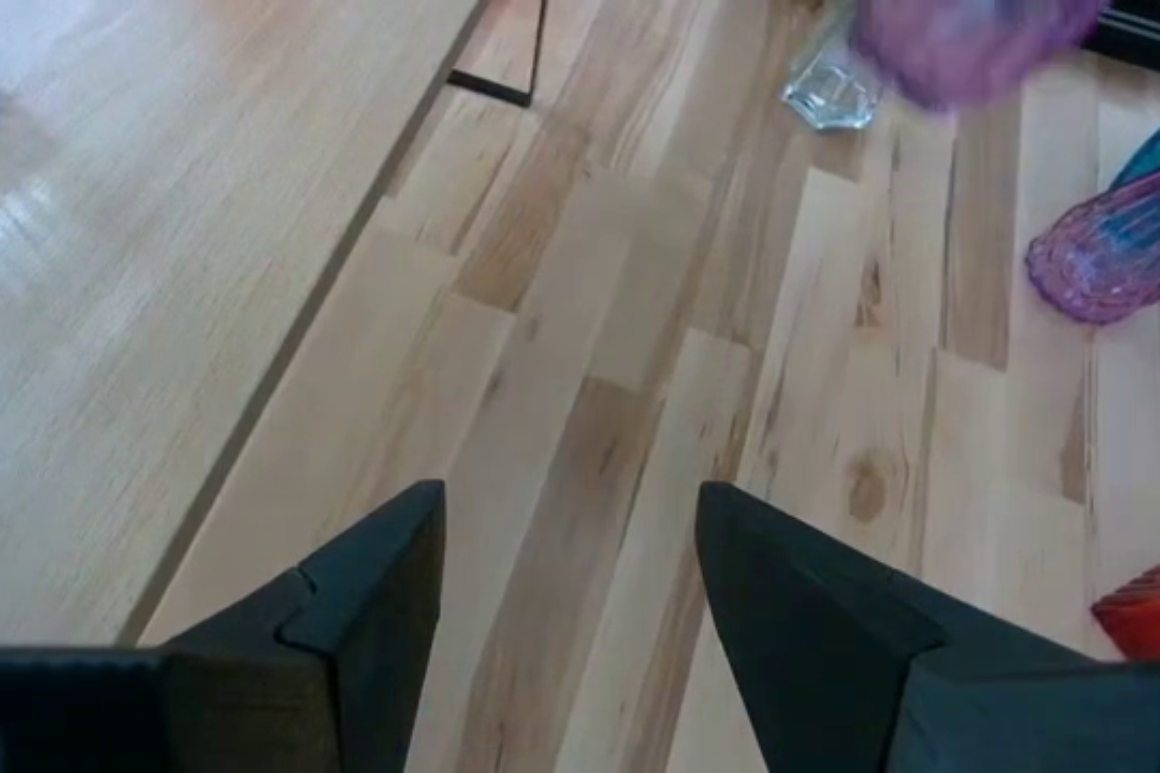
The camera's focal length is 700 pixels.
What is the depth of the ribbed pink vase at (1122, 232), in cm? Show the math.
True size ≈ 6.7 cm
Edge pixels: (1104, 193), (1154, 302)
Size in the image = √((1154 - 1104)² + (302 - 193)²) = 120 px
Depth = focal length · true size / size in the image = 700 · 6.7 / 120 = 39.1 cm
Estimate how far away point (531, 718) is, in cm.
29.0
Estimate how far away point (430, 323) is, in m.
0.364
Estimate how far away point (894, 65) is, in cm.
20.8
